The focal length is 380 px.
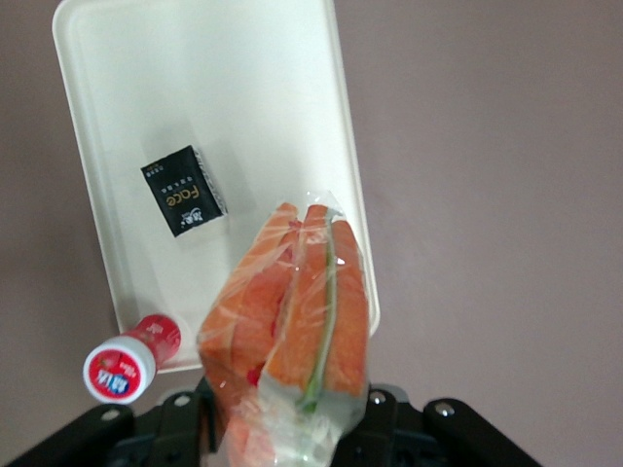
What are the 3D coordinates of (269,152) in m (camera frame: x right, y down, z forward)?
(-0.046, -0.081, 0.370)

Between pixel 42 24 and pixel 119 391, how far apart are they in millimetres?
357

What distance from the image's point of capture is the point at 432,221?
375 millimetres

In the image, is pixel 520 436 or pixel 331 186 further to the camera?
pixel 520 436

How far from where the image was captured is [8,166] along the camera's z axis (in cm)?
38.0

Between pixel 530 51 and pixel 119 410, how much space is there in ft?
1.397

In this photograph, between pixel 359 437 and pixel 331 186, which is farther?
pixel 331 186

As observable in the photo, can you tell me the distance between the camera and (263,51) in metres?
0.361

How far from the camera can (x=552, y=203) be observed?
37.0 centimetres

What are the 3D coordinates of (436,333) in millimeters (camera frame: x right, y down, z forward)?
(125, 103, 387)

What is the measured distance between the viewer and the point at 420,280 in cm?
38.2

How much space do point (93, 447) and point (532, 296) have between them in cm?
40.0

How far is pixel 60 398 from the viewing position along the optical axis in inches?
15.97

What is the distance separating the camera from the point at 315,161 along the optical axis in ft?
1.213

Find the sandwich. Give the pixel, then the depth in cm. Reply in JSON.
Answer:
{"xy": [292, 321], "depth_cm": 12.1}

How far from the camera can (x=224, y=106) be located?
367 mm

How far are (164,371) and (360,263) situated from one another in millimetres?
327

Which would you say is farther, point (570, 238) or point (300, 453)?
point (570, 238)
